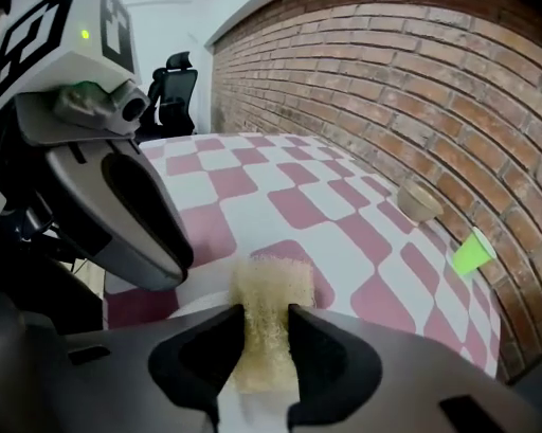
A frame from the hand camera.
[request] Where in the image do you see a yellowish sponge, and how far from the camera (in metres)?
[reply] 267,290, 0.111 meters
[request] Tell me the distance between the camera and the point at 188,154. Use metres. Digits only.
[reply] 0.316
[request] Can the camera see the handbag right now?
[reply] nope
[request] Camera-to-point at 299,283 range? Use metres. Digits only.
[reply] 0.118
